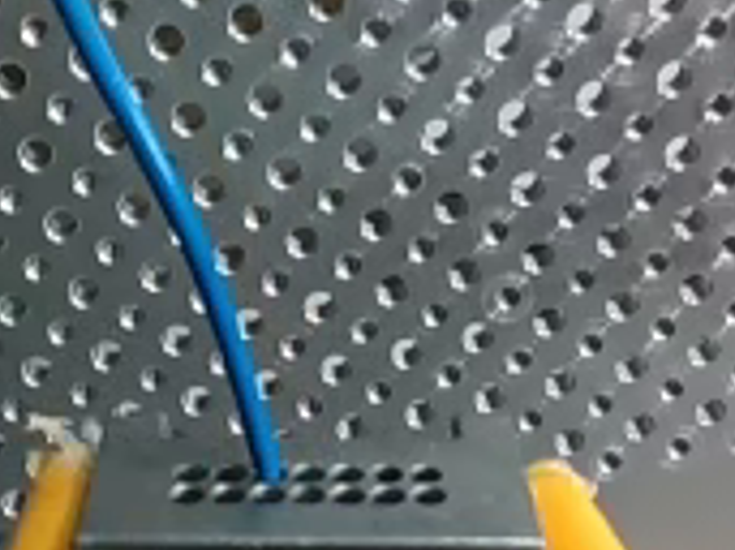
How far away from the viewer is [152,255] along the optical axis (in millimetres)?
338

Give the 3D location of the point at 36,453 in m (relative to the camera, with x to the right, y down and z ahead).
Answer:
(-0.093, 0.050, 0.360)

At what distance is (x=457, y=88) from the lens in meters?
0.326

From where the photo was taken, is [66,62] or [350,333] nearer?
[66,62]

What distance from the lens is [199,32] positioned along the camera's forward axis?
0.314m

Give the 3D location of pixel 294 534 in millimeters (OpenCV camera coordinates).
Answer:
(-6, 22, 111)

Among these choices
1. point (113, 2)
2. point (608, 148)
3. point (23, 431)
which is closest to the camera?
point (113, 2)

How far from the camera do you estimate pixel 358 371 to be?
0.358m

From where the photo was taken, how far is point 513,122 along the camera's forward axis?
334mm

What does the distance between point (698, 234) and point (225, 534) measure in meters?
0.261

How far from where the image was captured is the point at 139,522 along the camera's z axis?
11.2 cm

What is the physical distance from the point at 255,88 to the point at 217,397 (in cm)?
9.0

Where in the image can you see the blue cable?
(113, 79)

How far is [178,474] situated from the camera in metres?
0.119

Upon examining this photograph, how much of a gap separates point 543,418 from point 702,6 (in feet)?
0.395

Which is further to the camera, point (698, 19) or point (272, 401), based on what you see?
point (272, 401)

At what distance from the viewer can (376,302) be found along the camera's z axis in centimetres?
35.0

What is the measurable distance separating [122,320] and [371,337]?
0.068 meters
